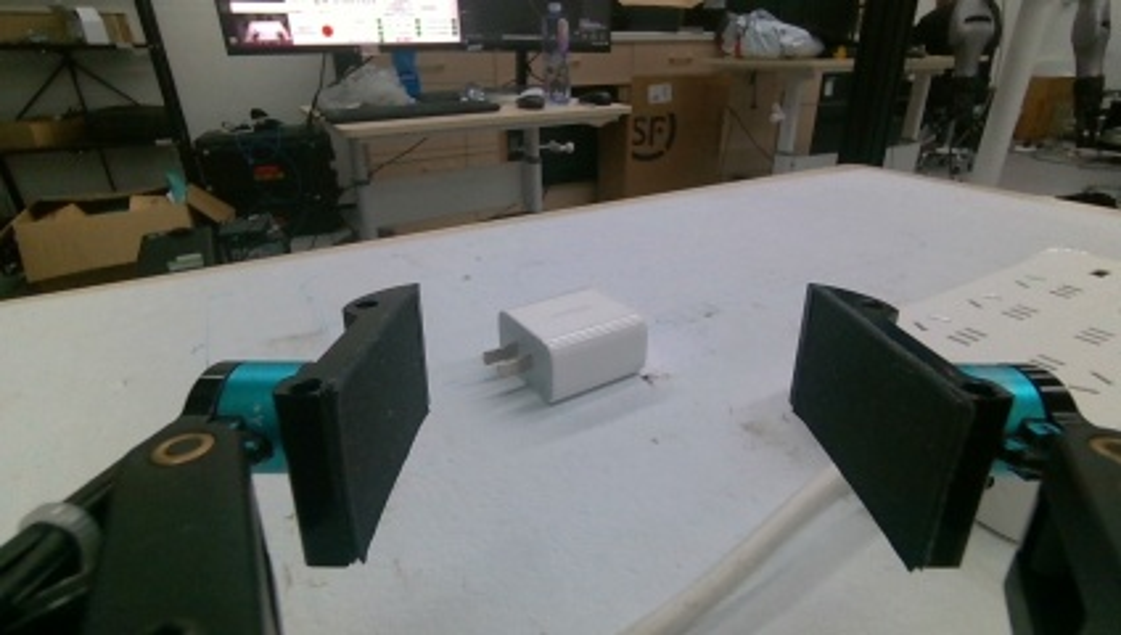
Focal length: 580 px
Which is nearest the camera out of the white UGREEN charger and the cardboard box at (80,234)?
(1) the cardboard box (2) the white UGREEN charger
(2) the white UGREEN charger
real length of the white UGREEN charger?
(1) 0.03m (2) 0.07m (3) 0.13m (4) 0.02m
(2) 0.07m
